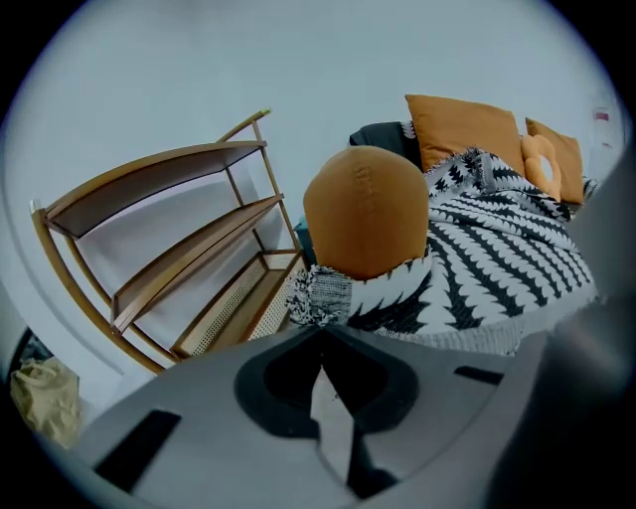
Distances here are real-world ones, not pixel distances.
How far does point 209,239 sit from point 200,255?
0.165ft

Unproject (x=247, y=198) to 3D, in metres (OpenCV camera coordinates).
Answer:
(-0.377, -0.294, 0.719)

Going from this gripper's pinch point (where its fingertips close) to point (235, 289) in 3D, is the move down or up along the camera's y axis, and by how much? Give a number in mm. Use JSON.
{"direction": "down", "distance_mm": 125}

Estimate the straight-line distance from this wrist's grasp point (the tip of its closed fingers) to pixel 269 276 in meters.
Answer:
0.783

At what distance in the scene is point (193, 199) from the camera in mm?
502

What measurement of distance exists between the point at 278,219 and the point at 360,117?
1.984ft

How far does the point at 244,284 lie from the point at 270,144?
2.381 feet

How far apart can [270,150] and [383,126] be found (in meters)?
0.521

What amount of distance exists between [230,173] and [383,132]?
2.254 feet

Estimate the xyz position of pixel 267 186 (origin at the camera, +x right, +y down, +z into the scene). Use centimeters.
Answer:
(-26.3, -34.4, 70.2)

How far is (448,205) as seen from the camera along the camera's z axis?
0.299 meters

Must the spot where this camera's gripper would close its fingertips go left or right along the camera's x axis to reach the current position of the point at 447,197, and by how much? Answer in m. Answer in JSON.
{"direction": "right", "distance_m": 0.364}

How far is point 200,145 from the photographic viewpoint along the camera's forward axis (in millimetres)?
255

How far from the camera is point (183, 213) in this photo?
0.465m

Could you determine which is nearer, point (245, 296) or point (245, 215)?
point (245, 215)

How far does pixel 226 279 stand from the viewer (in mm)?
663

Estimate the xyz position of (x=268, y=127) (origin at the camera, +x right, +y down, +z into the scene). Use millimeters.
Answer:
(-242, -604, 570)

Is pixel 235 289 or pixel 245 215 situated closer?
pixel 245 215

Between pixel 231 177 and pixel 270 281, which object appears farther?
pixel 270 281

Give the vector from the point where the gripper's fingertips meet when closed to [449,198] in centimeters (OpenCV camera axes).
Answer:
(36.8, -21.5, 22.9)

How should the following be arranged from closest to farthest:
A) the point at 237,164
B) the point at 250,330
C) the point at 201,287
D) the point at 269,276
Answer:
the point at 250,330, the point at 201,287, the point at 237,164, the point at 269,276

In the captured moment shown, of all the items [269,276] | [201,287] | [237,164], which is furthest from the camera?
[269,276]

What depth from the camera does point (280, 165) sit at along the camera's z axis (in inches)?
26.32

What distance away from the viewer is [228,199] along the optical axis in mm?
668

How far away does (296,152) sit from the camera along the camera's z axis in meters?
0.624

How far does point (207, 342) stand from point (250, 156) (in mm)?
888

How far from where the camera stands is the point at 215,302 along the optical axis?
57.5 cm
